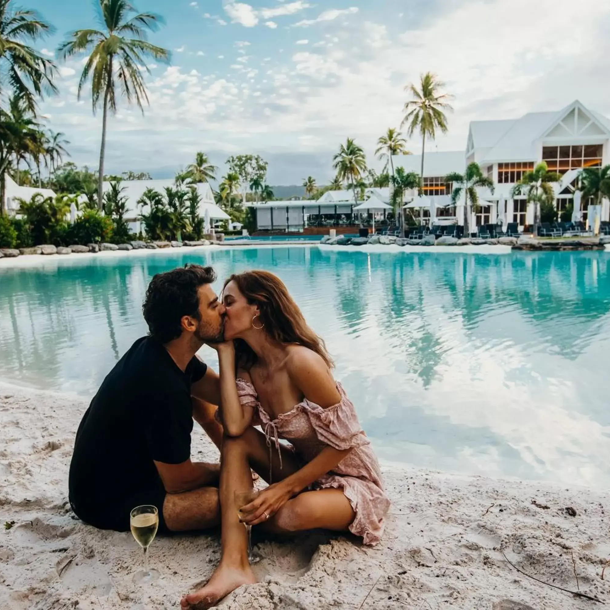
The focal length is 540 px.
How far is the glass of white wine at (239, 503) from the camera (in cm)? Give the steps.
Opposite edges: (249, 490), (251, 564)
True size: about 28.3 cm
Size in the image = sqrt((251 - 249)^2 + (564 - 490)^2) = 74 px
Depth = focal length * true size / size in the image = 540 * 28.3 / 74 = 206.5 cm
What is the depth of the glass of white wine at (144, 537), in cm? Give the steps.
Opposite edges: (144, 505), (144, 583)
True size: about 28.7 cm
Size in the image = 583 - 505 = 78 px
Depth = focal length * true size / size in the image = 540 * 28.7 / 78 = 198.7 cm
